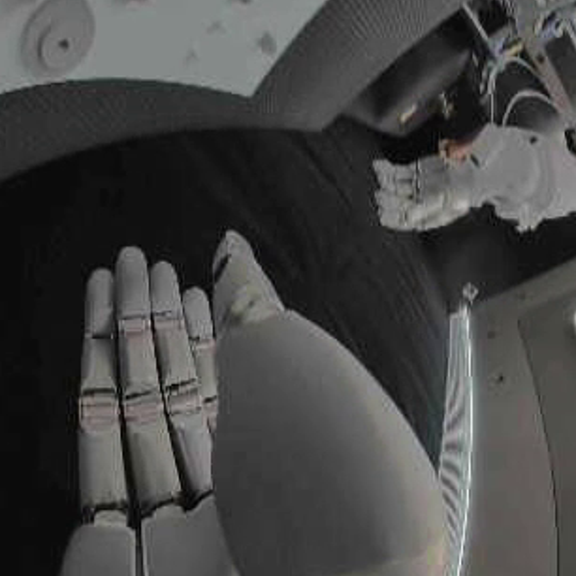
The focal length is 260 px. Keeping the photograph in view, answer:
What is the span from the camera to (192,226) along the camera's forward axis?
636 millimetres

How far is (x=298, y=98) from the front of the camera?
519mm

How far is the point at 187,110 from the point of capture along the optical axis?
32.2 centimetres

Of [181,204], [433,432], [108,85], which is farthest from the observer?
[433,432]

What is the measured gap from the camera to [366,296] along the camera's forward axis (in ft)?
3.88

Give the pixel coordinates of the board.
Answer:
(185, 21)

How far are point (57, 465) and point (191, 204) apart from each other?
58.2 cm

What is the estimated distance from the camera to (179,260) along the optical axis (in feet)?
1.88

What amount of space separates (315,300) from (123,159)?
2.267ft

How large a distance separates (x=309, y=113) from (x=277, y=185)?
1.218ft

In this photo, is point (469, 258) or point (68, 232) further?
point (469, 258)

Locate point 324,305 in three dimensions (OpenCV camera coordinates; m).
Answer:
(0.133, 0.051, 0.915)

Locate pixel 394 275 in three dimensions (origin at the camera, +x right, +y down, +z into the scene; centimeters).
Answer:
(69.5, -7.8, 159.9)

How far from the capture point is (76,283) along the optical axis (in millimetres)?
387

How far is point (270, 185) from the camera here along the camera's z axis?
946mm

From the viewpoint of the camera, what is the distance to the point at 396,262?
68.28 inches

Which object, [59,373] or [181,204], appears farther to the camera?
[181,204]

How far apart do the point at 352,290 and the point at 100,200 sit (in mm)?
967
